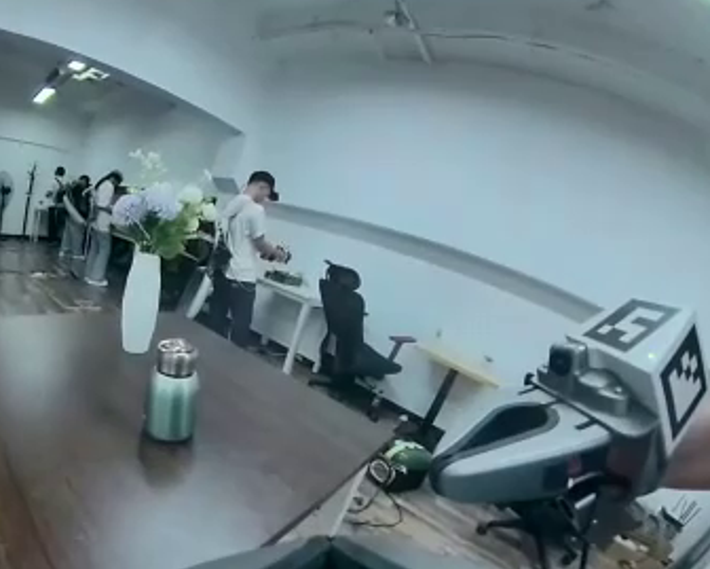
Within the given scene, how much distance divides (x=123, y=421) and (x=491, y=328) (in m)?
2.546

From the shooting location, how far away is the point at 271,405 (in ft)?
1.874

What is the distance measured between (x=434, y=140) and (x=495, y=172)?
0.584 m

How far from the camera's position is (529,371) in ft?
7.553

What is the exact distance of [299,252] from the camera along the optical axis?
10.724ft

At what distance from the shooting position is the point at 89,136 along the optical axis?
4463 mm

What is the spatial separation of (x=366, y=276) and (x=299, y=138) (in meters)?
1.643

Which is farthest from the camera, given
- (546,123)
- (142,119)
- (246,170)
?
(142,119)

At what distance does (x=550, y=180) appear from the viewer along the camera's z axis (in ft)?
7.754

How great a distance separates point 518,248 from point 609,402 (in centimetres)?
254.0

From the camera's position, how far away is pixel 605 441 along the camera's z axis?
0.472ft

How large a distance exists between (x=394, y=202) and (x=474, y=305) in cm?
111.1

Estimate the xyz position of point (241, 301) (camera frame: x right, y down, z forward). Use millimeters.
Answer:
(-874, 107, 2412)

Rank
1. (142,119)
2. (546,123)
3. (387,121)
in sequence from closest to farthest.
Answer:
(546,123)
(387,121)
(142,119)

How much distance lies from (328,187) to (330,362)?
169.7 cm

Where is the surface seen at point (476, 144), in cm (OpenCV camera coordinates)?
(98.6, -117.4, 261.9)

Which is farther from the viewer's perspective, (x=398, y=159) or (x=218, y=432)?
(x=398, y=159)

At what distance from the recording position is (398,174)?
2.868 metres

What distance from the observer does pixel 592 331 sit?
20.5cm

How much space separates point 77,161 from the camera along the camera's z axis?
14.794ft

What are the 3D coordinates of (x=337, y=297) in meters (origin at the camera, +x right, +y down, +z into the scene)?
(-0.125, 0.086, 2.264)

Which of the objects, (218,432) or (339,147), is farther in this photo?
(339,147)

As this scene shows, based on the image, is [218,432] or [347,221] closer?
[218,432]
